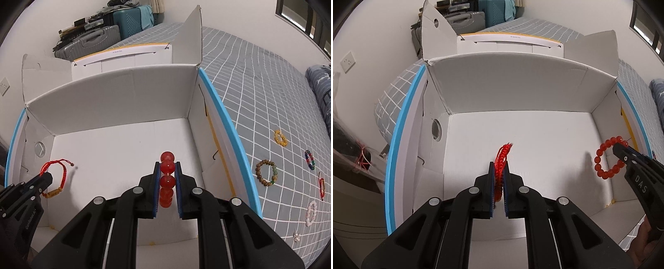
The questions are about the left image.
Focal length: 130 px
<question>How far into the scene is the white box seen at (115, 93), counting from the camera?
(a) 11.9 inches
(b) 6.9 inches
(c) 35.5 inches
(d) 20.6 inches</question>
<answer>(b)</answer>
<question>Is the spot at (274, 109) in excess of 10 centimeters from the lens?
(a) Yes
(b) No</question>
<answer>(a)</answer>
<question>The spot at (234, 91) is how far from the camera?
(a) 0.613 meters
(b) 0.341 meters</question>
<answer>(b)</answer>
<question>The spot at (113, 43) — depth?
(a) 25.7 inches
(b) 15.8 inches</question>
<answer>(a)</answer>
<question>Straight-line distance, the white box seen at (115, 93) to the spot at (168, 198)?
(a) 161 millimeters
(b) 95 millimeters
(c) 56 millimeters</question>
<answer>(a)</answer>
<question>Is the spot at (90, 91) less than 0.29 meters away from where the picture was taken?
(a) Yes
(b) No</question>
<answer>(a)</answer>
